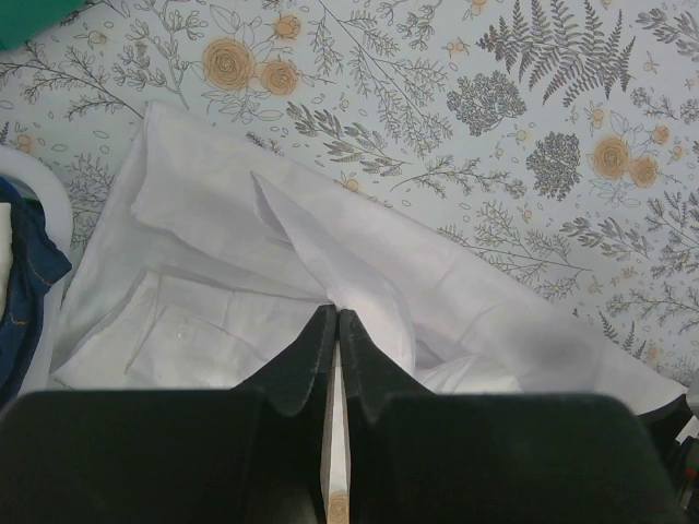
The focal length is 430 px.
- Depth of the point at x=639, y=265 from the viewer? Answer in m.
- Roughly 0.430 metres
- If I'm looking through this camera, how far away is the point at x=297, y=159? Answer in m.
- Roughly 0.355 metres
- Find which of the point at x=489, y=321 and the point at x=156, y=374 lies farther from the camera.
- The point at x=489, y=321
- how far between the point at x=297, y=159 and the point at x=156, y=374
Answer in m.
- Roughly 0.210 metres
